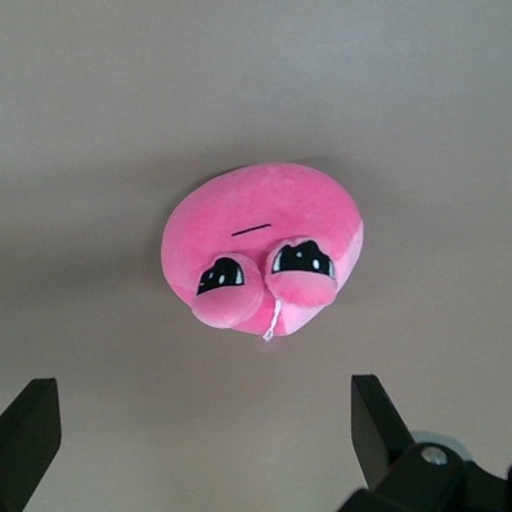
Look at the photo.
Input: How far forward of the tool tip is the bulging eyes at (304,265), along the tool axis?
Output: 0.207 m.
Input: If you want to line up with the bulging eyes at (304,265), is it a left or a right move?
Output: Right.
